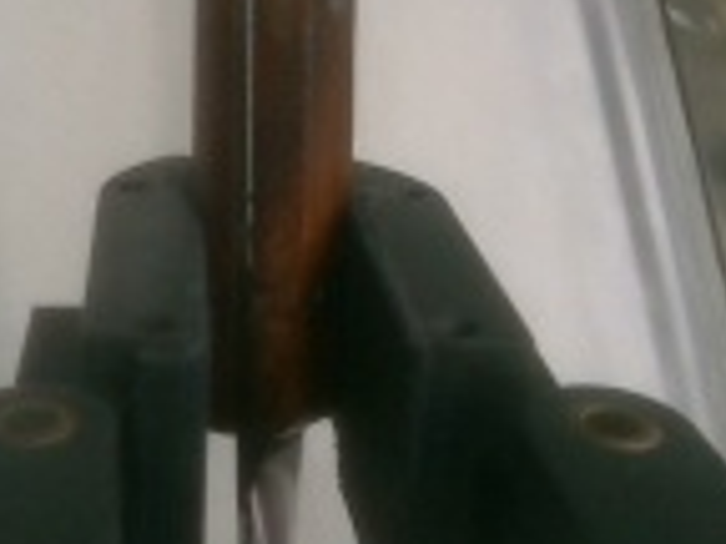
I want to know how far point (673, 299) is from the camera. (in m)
0.234 m
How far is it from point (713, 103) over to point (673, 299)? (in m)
0.042 m
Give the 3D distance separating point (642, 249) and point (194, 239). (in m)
0.158 m
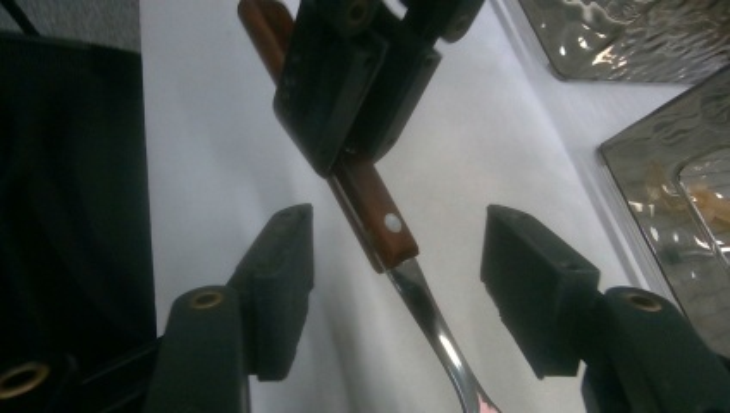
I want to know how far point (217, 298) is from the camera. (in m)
0.064 m
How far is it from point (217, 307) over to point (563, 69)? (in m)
0.261 m
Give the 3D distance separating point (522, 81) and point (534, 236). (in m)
0.189 m
